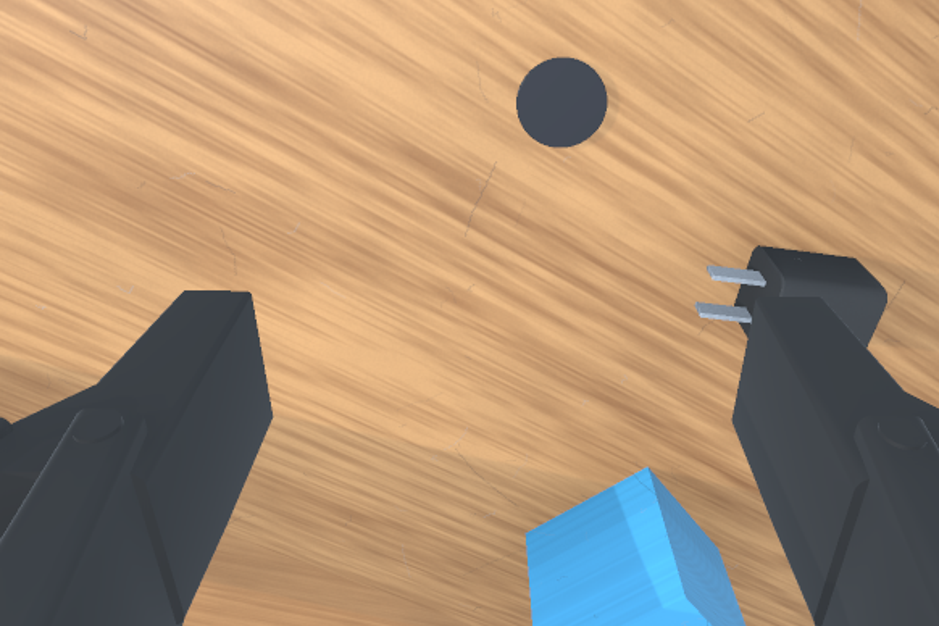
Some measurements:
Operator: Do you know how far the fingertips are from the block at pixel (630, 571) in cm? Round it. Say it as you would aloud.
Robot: sixteen centimetres
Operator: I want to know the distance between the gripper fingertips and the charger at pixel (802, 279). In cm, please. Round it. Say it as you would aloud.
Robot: thirteen centimetres
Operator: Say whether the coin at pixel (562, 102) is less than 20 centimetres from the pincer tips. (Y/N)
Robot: Y
